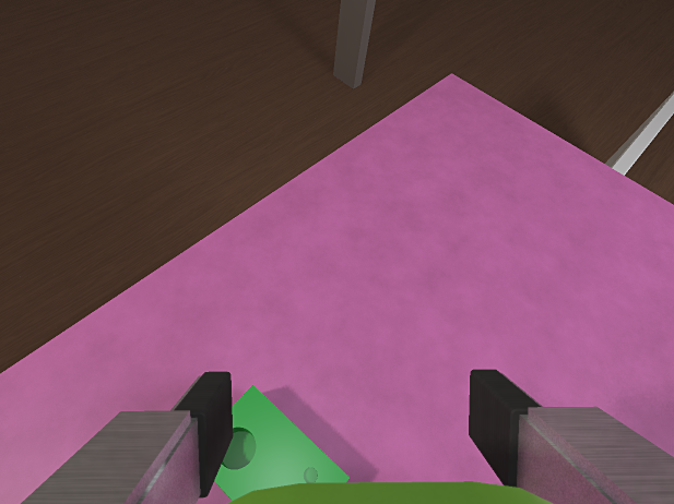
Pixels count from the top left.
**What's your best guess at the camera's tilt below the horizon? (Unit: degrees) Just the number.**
57

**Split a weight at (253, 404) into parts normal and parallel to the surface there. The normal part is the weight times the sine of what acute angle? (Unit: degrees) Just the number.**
90

